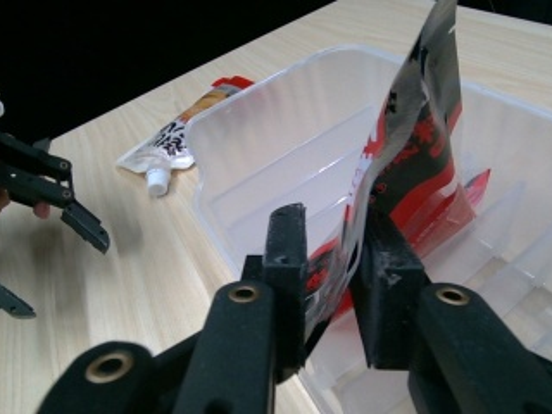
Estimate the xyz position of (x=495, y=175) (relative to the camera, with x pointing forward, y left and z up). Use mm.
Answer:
(187, -113, 16)

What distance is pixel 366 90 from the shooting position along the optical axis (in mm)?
249

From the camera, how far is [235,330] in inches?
2.37

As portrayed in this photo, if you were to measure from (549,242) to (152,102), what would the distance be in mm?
443

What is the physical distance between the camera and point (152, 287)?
270mm

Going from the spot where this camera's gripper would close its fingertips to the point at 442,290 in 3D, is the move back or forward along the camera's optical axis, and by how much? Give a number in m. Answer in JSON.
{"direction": "back", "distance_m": 0.043}

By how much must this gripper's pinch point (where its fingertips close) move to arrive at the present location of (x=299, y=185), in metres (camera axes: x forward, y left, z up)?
(0.129, -0.002, 0.020)

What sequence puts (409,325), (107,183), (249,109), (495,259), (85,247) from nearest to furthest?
1. (409,325)
2. (495,259)
3. (249,109)
4. (85,247)
5. (107,183)

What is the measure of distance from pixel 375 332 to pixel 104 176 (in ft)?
1.217

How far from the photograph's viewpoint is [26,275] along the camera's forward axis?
0.316 metres

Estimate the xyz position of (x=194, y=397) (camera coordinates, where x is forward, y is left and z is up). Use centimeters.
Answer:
(4.8, 1.0, -2.4)

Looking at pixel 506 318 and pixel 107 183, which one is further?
pixel 107 183

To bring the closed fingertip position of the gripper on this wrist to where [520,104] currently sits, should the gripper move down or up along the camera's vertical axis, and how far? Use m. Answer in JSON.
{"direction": "up", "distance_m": 0.052}

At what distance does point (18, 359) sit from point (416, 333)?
11.31 inches

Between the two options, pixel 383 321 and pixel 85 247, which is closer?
pixel 383 321

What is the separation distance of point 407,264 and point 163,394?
0.049 meters

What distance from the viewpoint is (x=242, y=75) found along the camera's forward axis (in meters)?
0.464

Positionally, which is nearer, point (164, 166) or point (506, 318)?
point (506, 318)

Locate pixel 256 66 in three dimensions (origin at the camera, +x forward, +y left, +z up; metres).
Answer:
(0.472, 0.025, 0.177)

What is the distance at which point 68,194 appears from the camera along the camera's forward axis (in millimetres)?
268

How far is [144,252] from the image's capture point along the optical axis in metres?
0.296

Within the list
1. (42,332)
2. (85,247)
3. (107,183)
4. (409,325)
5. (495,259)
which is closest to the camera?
(409,325)

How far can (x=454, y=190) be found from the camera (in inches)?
5.05

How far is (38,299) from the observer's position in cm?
29.3

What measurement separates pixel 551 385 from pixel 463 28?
1.495 ft

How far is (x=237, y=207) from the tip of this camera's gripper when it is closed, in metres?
0.122

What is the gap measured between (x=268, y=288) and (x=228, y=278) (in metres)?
0.191
